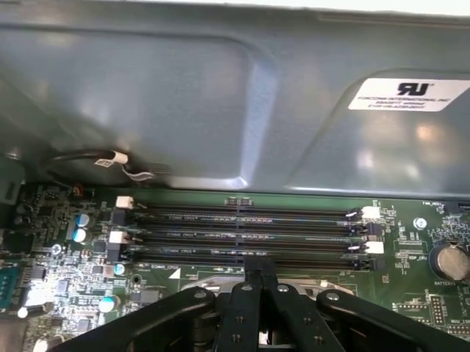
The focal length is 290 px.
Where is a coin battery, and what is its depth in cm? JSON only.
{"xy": [450, 260], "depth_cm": 17.5}
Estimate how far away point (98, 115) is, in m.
0.110
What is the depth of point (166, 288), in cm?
17.1
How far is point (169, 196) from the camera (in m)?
0.186
